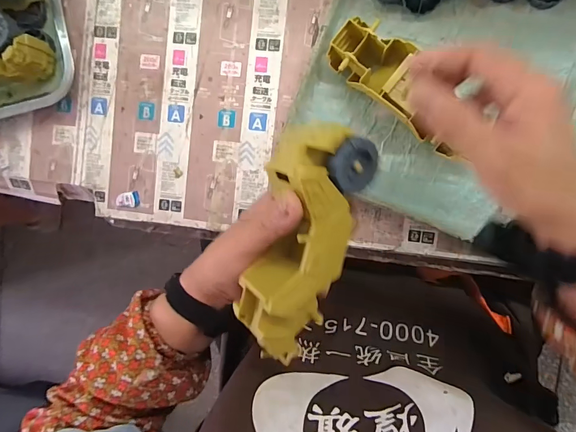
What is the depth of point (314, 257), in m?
0.236
